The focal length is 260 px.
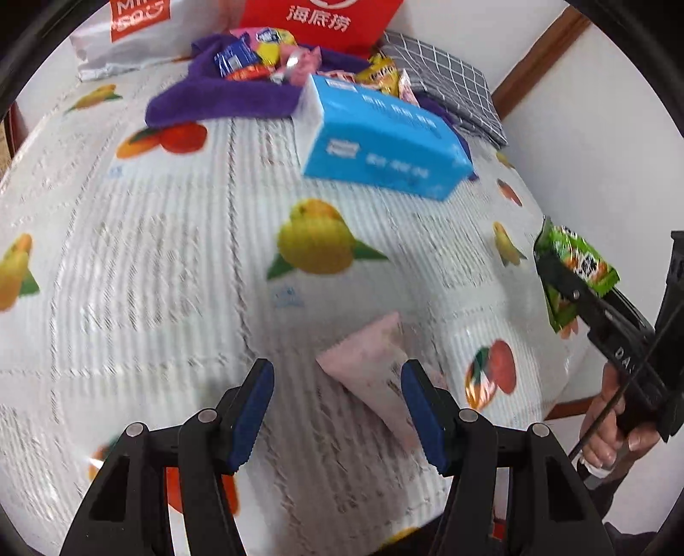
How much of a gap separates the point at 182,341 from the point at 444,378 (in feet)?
0.536

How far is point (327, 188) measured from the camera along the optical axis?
19.1cm

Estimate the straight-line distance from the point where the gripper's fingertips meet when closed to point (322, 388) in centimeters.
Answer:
1.6

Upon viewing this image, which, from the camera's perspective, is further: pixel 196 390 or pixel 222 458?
pixel 196 390

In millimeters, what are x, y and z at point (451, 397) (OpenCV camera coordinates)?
(41, 36, 84)

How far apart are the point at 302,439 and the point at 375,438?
42mm

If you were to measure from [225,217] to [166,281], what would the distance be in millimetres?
56

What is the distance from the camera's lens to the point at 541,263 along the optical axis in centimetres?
14.1

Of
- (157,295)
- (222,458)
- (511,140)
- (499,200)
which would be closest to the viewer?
(222,458)

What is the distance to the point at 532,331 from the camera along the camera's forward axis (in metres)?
0.235

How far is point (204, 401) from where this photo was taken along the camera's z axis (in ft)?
0.357

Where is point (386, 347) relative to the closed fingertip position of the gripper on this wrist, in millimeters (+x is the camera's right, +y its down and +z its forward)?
(27, -8, 7)

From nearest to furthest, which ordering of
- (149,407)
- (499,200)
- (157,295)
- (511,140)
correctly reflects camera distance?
(149,407) → (157,295) → (499,200) → (511,140)

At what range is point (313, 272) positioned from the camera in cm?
15.8

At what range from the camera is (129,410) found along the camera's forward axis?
0.090 m

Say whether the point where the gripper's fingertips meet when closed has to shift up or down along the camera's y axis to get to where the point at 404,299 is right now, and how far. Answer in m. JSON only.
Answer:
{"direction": "up", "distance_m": 0.033}

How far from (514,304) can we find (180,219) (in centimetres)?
30.8

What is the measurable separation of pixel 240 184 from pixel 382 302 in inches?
5.01

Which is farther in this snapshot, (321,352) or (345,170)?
(345,170)

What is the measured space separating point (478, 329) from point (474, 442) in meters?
0.158

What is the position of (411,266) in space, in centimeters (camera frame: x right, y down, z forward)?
(5.6, -2.3, 19.1)

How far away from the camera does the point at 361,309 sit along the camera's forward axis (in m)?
0.160

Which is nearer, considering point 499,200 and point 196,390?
point 196,390

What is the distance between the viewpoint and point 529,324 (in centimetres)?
23.6

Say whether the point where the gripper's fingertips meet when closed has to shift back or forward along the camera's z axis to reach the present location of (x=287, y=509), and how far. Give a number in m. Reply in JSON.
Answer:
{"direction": "back", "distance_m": 0.030}

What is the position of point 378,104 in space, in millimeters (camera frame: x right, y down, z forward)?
(33, -156, 169)

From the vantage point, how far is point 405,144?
6.72 inches
